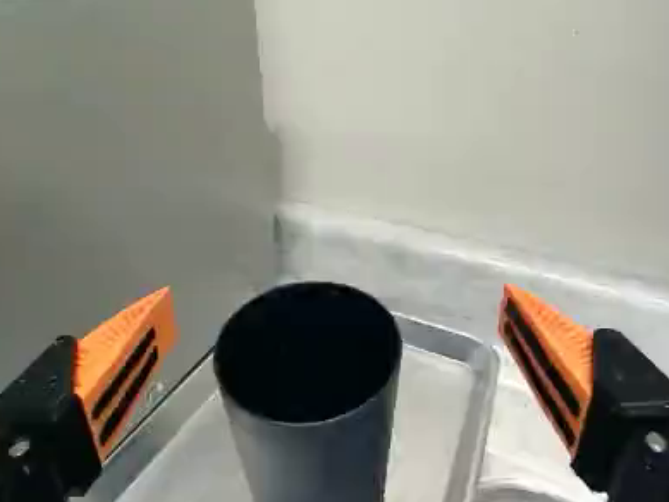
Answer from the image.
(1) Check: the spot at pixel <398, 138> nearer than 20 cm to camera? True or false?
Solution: False.
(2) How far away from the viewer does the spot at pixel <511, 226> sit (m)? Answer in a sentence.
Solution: Looking through the camera, the spot at pixel <511, 226> is about 0.387 m away.
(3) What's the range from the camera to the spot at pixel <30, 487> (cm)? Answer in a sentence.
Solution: The spot at pixel <30, 487> sits 9.7 cm from the camera.
